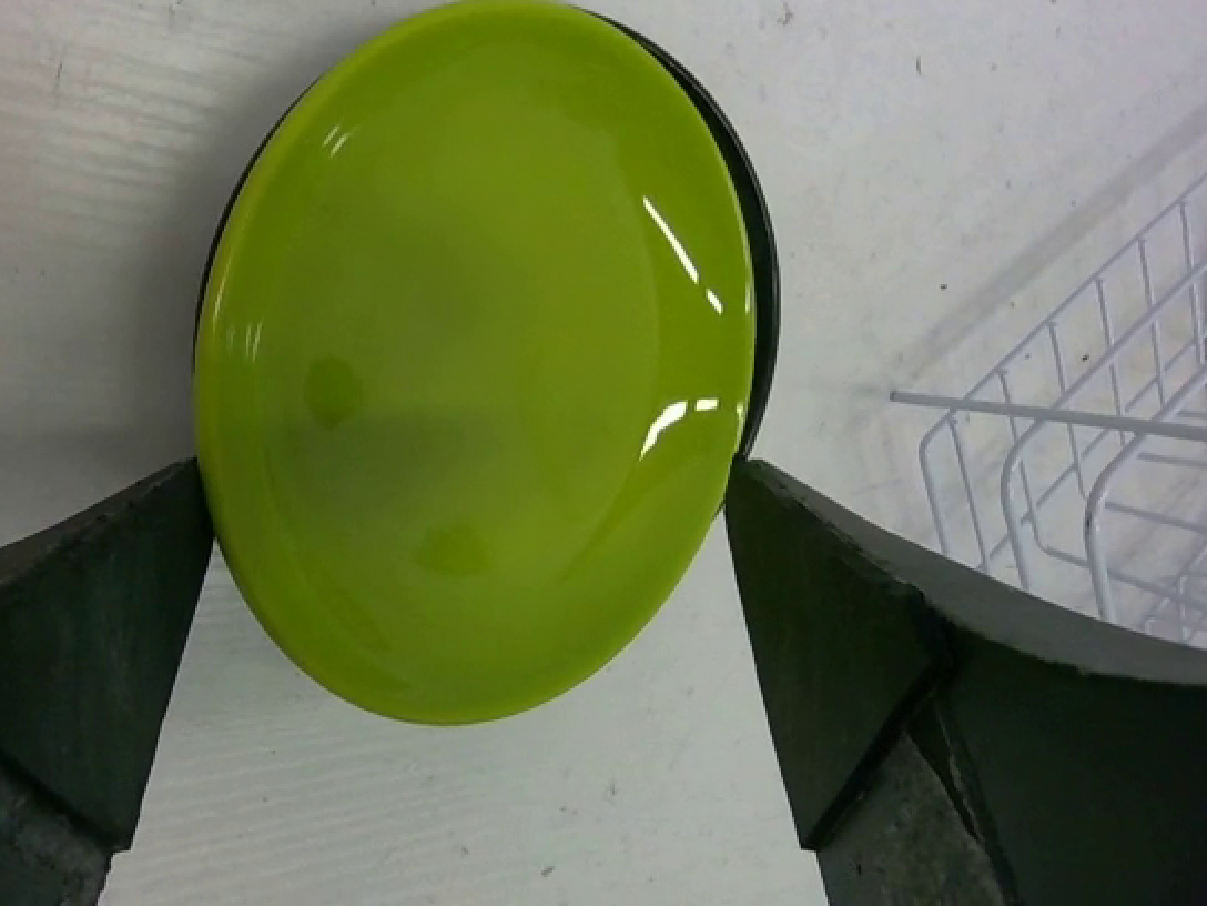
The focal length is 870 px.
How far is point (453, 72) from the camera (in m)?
0.177
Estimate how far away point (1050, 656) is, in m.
0.070
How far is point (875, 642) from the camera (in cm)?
9.3
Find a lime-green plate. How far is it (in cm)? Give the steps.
Pixel: (475, 340)
Endpoints: (474, 1), (474, 720)
Size in the image = 720 - 1 = 719 px
True size ≈ 15.0 cm
Distance from the camera = focal length · true size / size in the image = 870 · 15.0 / 719 = 18.2 cm
